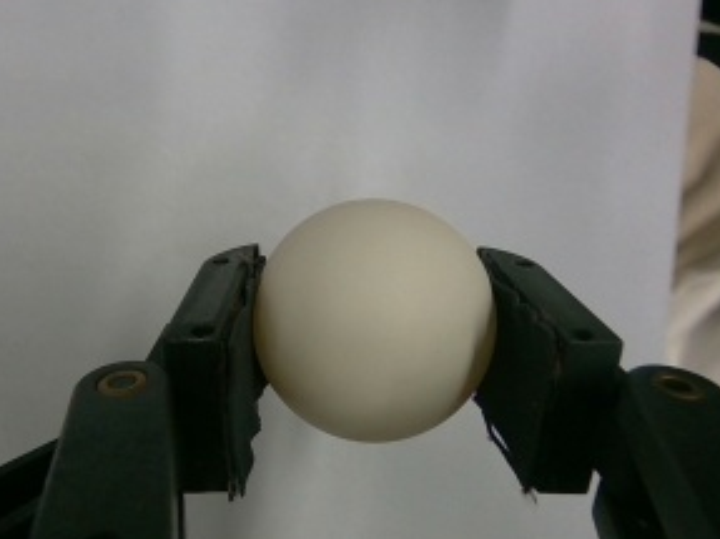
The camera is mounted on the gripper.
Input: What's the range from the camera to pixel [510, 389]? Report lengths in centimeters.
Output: Maybe 7.9 centimeters.
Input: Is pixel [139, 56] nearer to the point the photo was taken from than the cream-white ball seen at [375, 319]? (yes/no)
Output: No.
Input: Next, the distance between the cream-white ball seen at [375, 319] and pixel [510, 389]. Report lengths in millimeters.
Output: I'd say 24 millimeters.
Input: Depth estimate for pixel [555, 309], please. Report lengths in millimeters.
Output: Estimated at 73 millimeters.
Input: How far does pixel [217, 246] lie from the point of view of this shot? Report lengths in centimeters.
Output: 15.5 centimeters.
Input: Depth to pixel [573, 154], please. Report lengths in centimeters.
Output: Approximately 18.5 centimeters.
